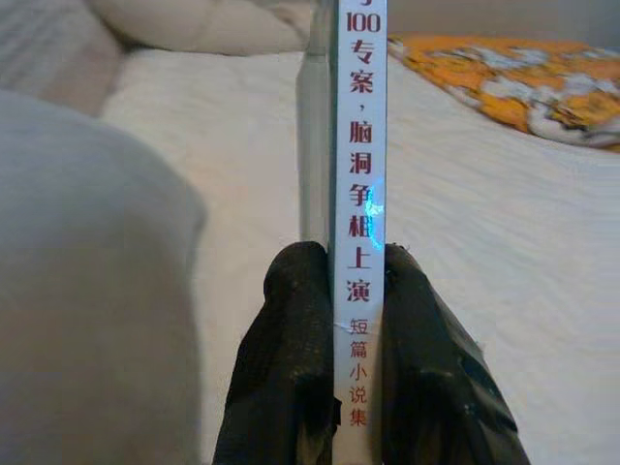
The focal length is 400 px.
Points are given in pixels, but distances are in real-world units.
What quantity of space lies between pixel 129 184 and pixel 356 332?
0.259 meters

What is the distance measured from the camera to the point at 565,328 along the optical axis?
0.372 m

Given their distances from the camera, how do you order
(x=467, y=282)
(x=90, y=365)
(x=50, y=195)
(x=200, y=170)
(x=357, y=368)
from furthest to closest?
1. (x=200, y=170)
2. (x=467, y=282)
3. (x=50, y=195)
4. (x=90, y=365)
5. (x=357, y=368)

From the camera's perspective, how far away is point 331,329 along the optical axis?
0.067 m

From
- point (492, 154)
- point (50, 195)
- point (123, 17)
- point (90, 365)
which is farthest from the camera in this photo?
point (123, 17)

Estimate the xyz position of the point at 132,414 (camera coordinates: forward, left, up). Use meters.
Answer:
(0.184, 0.084, -0.083)

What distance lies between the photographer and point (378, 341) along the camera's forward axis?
2.80 inches

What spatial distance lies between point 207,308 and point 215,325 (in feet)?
0.068

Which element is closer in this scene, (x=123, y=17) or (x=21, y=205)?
(x=21, y=205)

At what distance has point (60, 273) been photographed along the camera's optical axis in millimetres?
195

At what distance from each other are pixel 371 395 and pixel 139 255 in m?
0.216

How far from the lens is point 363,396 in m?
0.070

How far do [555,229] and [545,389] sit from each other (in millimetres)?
255

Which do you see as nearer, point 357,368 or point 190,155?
point 357,368

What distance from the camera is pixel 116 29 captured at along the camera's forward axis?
34.94 inches

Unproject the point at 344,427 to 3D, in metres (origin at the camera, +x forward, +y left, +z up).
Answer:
(0.070, -0.006, -0.034)

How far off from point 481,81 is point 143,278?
0.925 m

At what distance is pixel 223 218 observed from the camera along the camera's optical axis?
0.448 meters

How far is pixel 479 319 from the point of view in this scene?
0.371 m

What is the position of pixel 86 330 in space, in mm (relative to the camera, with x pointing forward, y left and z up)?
(188, 108, -46)

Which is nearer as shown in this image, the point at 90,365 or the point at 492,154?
the point at 90,365

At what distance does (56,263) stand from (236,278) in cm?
19.0

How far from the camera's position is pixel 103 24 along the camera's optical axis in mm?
835
